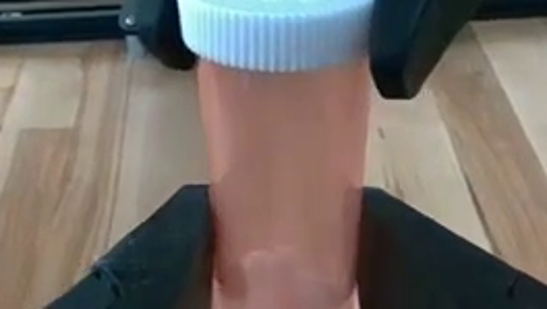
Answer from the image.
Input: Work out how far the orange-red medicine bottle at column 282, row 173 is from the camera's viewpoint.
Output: 3.4 inches
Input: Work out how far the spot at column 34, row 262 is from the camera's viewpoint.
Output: 12.8 inches
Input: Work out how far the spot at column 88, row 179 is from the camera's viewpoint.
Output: 14.3 inches
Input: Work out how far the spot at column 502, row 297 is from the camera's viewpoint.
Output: 2.8 inches
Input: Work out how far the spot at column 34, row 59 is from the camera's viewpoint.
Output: 17.3 inches
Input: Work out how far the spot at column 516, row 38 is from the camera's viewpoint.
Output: 17.6 inches
